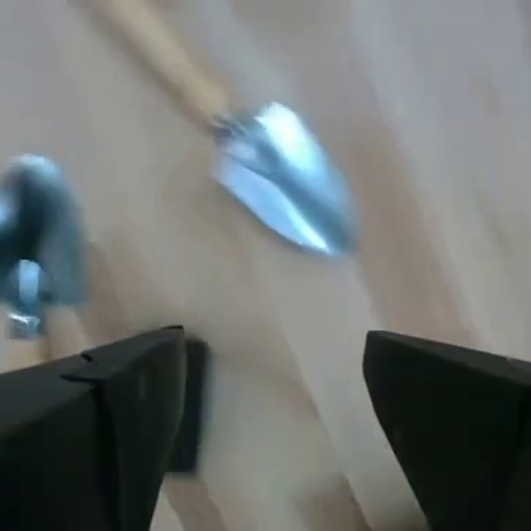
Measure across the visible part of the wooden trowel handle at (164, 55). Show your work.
True span ≈ 1.6 cm
Opposite edges: (153, 66), (179, 42)
Apparent span = √((179 - 153)² + (66 - 42)²) = 35 px
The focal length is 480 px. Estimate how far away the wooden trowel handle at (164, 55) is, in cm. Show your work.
Depth = focal length × true span / apparent span = 480 × 1.6 / 35 = 21.9 cm
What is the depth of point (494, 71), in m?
0.215
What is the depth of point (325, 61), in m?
0.214
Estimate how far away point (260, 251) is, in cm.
22.3
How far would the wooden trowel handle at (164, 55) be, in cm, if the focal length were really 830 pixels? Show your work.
Depth = focal length × true span / apparent span = 830 × 1.6 / 35 = 37.9 cm
